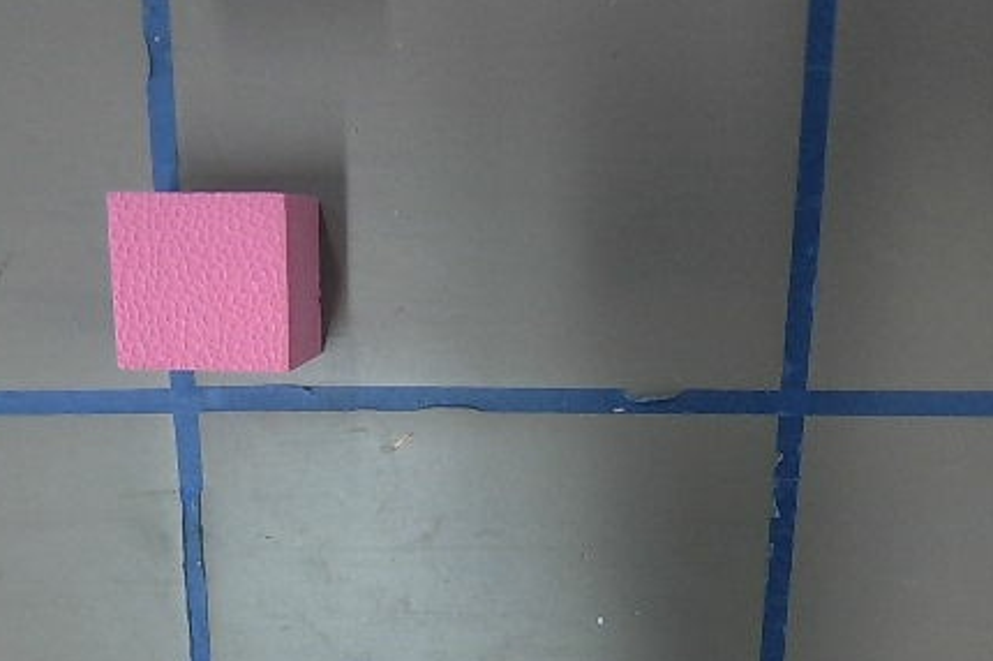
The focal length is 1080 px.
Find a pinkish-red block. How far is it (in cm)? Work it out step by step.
Pixel: (215, 280)
Endpoints: (215, 192), (215, 368)
Size in pixels = 368 − 192 = 176 px
Physical size ≈ 5.8 cm
Distance = focal length × physical size / size in pixels = 1080 × 5.8 / 176 = 35.6 cm
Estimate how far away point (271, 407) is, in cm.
43.1
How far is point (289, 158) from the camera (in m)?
0.406
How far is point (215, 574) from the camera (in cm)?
45.1
